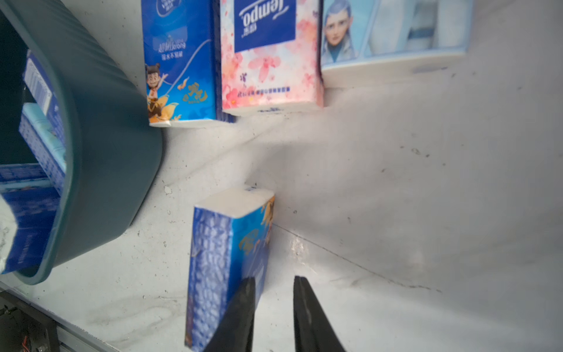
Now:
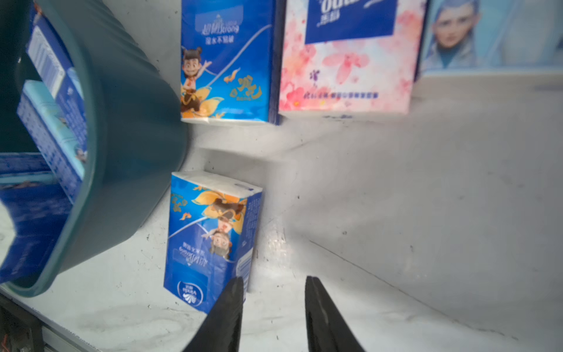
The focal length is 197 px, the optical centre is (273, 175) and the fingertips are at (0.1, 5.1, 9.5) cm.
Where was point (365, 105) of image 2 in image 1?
[282, 97]
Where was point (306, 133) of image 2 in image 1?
[257, 127]
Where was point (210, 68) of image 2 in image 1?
[167, 79]
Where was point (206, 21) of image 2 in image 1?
[161, 41]
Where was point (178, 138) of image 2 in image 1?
[153, 141]
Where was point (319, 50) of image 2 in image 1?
[244, 56]
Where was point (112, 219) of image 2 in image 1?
[99, 214]
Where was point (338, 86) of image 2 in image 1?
[260, 84]
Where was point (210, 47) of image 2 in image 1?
[165, 62]
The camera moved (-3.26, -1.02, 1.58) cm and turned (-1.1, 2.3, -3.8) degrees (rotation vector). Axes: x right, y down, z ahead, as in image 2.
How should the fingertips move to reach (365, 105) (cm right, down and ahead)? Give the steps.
Same point in image 1: (282, 97)
Lens distortion: small
With the camera's turn undone = (282, 97) rotated by (1.1, -2.3, 3.8) degrees = (279, 93)
Parallax in x = 279 − 365 = -86 px
Pixels from centre = 279 − 273 = 6 px
Depth = (focal length × move right − pixels from centre × move ahead) / parallax = (197 × (-3.26) − 6 × 1.58) / (-86) = (-642.22 − 9.48) / (-86) = -651.7 / (-86) = 7.6 cm
Right of the camera ≈ 3.6 cm
Down from the camera ≈ -2.5 cm
From the fingertips = (right, down, depth) − fingertips = (3.6, -2.5, 7.6) − (0.1, 5.1, 9.5) = (3.5, -7.6, -1.9) cm
Would closing now pinch that exact spot? no
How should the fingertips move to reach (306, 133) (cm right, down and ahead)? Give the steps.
Same point in image 1: (257, 127)
Lens distortion: small
With the camera's turn undone = (257, 127) rotated by (1.1, -2.3, 3.8) degrees = (252, 122)
Parallax in x = 252 − 306 = -54 px
Pixels from centre = 252 − 273 = -21 px
Depth = (focal length × move right − pixels from centre × move ahead) / parallax = (197 × (-3.26) − (-21) × 1.58) / (-54) = (-642.22 − (-33.18)) / (-54) = -609.04 / (-54) = 11.3 cm
Right of the camera = (x − centre x) × depth / focal length = (306 − 273) × 11.3 / 197 = 1.9 cm
Down from the camera = (y − centre y) × depth / focal length = (133 − 175) × 11.3 / 197 = -2.4 cm
From the fingertips = (right, down, depth) − fingertips = (1.9, -2.4, 11.3) − (0.1, 5.1, 9.5) = (1.8, -7.5, 1.8) cm
Would closing now pinch that exact spot? no
